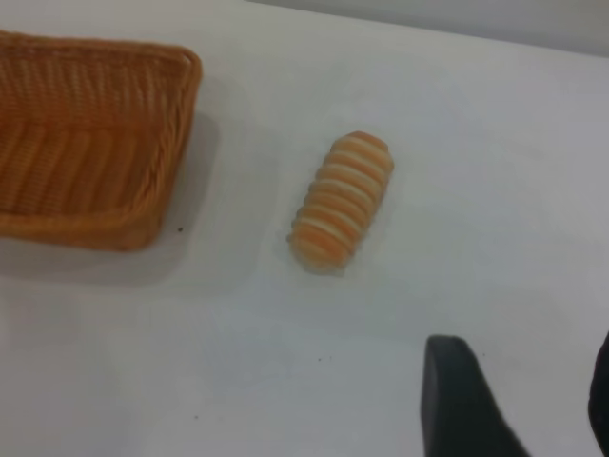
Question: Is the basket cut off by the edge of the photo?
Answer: Yes, on the left.

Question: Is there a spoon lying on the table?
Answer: No, there isn't.

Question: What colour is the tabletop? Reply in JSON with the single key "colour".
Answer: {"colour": "white"}

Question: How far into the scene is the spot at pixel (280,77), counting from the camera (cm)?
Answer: 64.0 cm

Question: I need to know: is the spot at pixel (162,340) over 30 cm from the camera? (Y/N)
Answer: Y

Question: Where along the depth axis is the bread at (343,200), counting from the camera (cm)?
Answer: 49.7 cm

